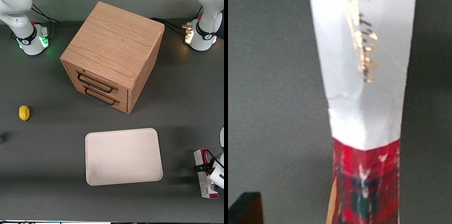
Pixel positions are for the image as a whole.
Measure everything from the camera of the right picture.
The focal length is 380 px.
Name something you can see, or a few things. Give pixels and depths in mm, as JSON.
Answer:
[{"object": "red cookie box", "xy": [362, 69], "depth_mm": 116}]

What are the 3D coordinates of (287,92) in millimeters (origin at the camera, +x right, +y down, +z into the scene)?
(-31, -12, 235)

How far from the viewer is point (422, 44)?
0.217m

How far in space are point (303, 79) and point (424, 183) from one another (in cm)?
9.9

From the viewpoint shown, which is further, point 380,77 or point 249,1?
point 249,1

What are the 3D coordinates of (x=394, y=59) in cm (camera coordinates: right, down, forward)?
(1.7, -1.7, 11.8)

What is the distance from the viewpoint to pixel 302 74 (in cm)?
23.1

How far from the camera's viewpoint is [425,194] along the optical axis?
23.9cm

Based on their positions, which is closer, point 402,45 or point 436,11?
point 402,45

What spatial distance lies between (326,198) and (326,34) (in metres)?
0.152

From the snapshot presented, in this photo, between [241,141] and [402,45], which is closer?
[402,45]

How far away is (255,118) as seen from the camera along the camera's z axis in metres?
0.242

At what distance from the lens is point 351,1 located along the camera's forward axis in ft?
0.369

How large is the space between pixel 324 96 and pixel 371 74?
0.117m

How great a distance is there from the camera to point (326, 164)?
243 millimetres

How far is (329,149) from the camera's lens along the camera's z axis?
0.788ft

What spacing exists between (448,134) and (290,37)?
0.113m

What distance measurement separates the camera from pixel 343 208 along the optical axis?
132mm
